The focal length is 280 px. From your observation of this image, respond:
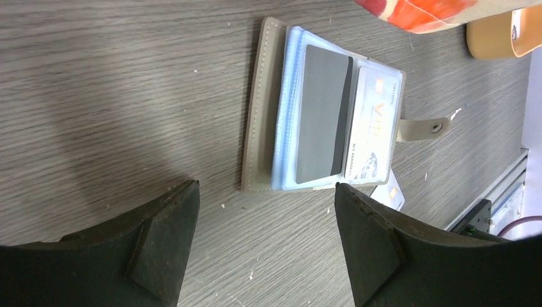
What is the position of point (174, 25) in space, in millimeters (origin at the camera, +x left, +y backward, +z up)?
(47, -135, 64)

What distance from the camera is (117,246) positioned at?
0.070 m

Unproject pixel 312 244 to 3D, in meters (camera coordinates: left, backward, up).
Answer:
(-0.033, -0.218, -0.070)

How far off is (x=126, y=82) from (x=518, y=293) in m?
0.146

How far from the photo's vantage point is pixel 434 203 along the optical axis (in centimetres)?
33.7

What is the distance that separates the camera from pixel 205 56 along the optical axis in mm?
146

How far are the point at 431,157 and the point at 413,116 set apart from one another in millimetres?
67

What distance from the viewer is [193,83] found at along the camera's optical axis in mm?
145

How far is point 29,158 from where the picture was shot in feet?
0.364

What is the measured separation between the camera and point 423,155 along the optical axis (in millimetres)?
301

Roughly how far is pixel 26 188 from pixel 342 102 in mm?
182

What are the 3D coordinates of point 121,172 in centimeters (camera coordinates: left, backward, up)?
(7.2, -13.1, -0.8)

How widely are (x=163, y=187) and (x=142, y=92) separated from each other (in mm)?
49

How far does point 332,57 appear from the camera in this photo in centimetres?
18.3

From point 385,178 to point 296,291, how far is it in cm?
12.4

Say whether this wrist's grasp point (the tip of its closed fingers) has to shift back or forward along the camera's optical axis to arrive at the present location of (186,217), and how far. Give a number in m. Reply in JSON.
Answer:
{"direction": "back", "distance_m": 0.022}

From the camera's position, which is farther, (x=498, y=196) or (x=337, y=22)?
(x=498, y=196)

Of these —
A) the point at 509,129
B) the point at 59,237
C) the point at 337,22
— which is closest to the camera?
the point at 59,237

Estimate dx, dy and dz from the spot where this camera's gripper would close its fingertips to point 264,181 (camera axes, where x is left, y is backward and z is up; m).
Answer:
(0.002, -0.031, 0.000)

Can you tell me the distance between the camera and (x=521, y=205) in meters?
0.568

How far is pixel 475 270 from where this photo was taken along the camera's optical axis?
4.9cm

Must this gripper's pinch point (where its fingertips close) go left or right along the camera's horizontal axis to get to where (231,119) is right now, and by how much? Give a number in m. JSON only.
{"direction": "left", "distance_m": 0.021}

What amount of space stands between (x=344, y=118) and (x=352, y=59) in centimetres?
4.2

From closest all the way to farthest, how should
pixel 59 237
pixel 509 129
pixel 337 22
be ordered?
1. pixel 59 237
2. pixel 337 22
3. pixel 509 129

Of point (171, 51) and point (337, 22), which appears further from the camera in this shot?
point (337, 22)

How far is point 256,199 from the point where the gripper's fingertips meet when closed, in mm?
34

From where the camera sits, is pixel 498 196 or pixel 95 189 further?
pixel 498 196
